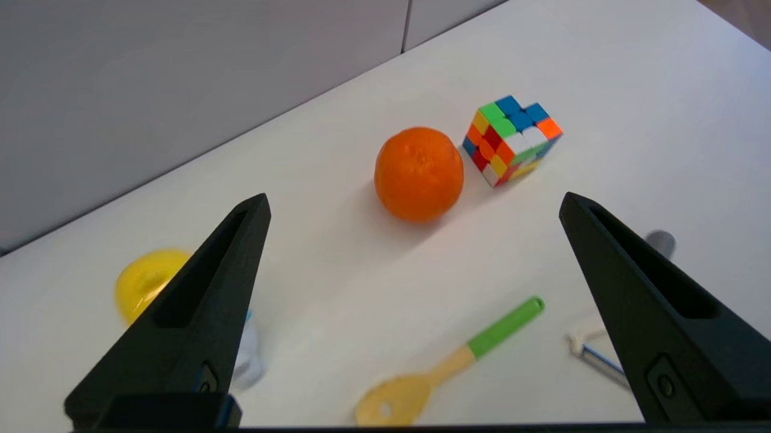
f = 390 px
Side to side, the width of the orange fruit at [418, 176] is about 7 centimetres.
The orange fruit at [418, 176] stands 7 centimetres high.
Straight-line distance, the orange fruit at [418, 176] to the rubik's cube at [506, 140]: 9 centimetres.
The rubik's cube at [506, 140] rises 6 centimetres from the table.
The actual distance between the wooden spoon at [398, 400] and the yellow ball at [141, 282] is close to 18 centimetres.
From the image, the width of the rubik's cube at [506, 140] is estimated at 8 centimetres.
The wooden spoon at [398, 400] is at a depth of 28 centimetres.
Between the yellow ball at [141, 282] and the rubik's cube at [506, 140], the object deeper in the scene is the rubik's cube.
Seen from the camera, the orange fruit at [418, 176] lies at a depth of 30 centimetres.
